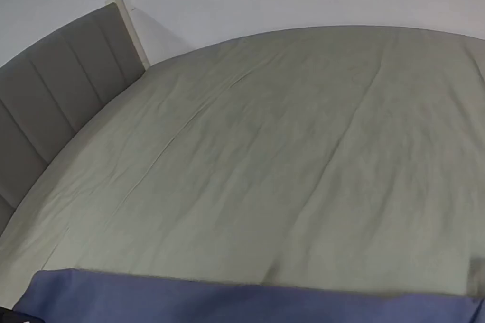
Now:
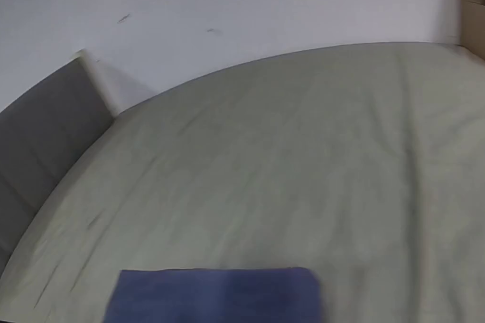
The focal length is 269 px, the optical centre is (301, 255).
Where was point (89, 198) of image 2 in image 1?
[114, 149]
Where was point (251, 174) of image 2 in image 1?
[330, 145]
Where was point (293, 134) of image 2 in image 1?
[374, 109]
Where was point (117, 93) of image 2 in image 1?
[150, 44]
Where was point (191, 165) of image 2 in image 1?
[248, 124]
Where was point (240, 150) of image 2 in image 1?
[311, 115]
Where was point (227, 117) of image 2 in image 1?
[287, 78]
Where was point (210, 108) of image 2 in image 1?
[265, 68]
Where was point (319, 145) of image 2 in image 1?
[407, 126]
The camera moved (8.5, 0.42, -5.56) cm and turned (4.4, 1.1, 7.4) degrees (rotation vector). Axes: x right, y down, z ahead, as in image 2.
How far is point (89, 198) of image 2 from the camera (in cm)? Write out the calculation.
In image 1: (114, 149)
Lens distortion: too large to triangulate
Estimated depth ≈ 47.8 cm
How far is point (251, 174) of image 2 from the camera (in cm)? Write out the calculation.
In image 1: (330, 145)
Lens distortion: too large to triangulate
Estimated depth ≈ 37.1 cm
